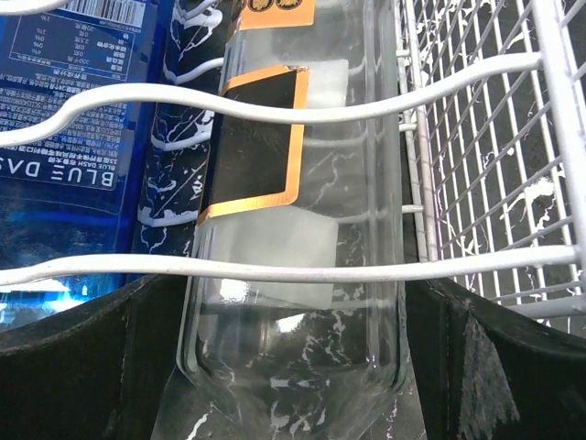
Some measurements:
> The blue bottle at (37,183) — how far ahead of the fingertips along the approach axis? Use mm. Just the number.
10
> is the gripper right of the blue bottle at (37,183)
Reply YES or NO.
YES.
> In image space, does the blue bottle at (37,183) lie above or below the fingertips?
Above.
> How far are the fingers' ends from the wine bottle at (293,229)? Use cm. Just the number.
3.8
